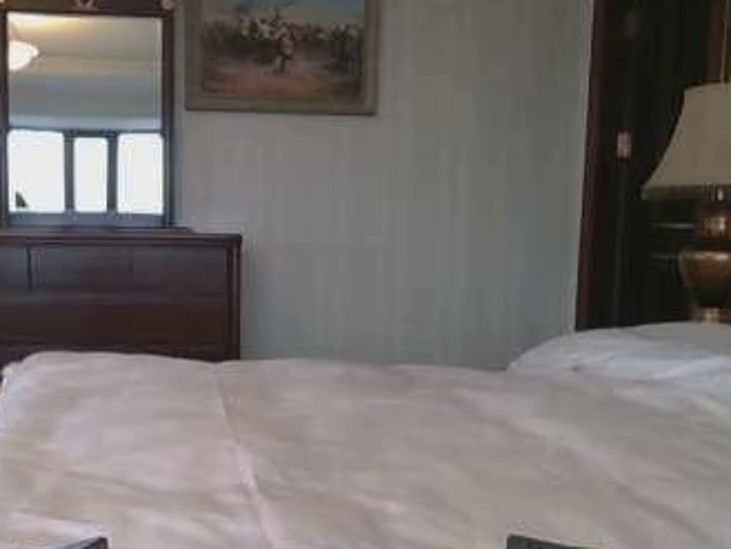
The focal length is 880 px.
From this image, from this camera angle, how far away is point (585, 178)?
13.058 ft

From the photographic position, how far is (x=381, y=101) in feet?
12.44

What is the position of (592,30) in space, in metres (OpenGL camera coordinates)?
(0.951, 1.030, -3.970)

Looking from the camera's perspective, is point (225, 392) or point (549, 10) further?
point (549, 10)

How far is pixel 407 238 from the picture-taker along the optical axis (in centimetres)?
384.3

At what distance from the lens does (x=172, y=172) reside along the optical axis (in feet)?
11.56

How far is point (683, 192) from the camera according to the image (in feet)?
8.84

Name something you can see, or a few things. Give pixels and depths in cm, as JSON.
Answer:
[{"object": "bed", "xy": [436, 454], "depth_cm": 96.9}]

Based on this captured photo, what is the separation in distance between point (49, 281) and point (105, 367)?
1.69m

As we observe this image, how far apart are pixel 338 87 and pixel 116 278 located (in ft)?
4.22

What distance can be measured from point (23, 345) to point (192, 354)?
601 mm

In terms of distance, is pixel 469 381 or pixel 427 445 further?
pixel 469 381

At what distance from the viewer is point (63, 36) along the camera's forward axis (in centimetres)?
340.6

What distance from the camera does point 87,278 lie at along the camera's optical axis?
303.0 cm

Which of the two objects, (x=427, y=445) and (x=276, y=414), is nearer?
(x=427, y=445)

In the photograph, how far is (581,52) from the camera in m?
4.02

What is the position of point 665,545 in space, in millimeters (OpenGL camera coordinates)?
(242, -221, -725)

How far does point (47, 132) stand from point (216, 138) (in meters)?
0.67
